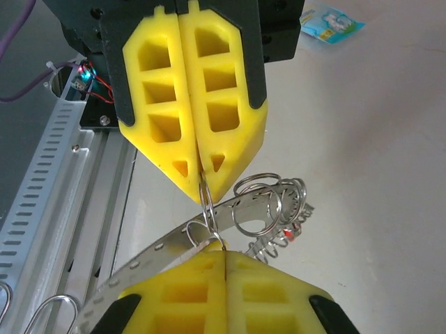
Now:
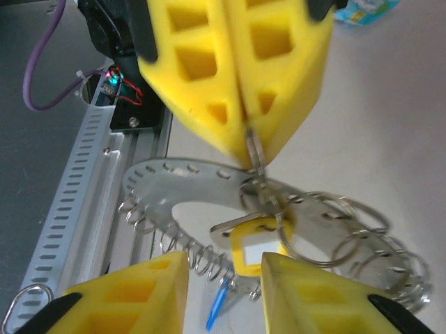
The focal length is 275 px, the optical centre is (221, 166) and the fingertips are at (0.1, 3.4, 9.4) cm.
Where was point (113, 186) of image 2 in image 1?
[80, 184]
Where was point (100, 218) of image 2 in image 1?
[64, 217]
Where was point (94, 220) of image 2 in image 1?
[59, 218]
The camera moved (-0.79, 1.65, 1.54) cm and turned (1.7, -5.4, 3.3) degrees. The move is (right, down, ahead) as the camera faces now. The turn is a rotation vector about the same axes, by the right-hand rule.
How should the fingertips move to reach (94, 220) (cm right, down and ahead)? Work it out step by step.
In image 1: (59, 218)
Lens distortion: small
With the camera's turn undone = (59, 218) rotated by (-1.7, 5.4, -3.3) degrees = (95, 232)
Parallax in y = 232 − 220 = 12 px
Pixels from centre = 232 − 166 = 66 px
Depth = (focal length × move down − pixels from centre × move ahead) ÷ parallax = (275 × 1.65 − 66 × 1.54) ÷ 12 = (453.75 − 101.64) ÷ 12 = 352.11 ÷ 12 = 29.3 cm
Right of the camera ≈ -13.7 cm
Down from the camera ≈ 5.7 cm
Offset = (right, down, depth) − fingertips = (-13.7, 5.7, 29.3) − (0.1, 3.4, 9.4) = (-13.8, 2.3, 19.9) cm
If I closed now, would that point be between the fingertips? no
